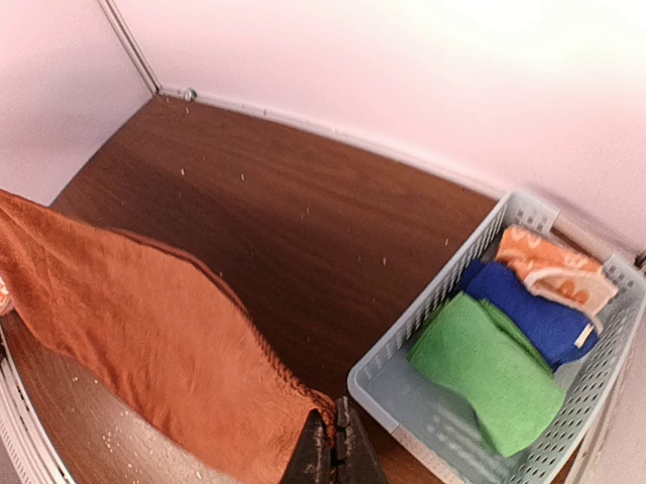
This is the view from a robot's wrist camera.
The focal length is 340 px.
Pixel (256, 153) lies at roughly 58.1 cm from the camera.
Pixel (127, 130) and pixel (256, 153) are 43.2 cm apart.
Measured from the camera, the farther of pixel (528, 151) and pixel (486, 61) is pixel (528, 151).
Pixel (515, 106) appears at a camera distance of 34.9 cm.
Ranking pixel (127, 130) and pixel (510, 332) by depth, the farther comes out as pixel (127, 130).
